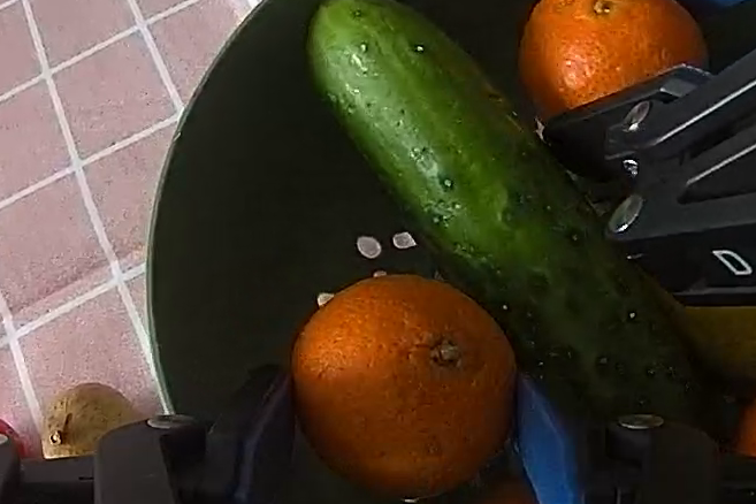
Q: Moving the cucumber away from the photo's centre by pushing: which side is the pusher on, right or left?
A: left
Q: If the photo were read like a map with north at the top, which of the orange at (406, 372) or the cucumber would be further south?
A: the orange
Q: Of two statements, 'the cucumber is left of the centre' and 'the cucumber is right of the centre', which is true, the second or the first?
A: the second
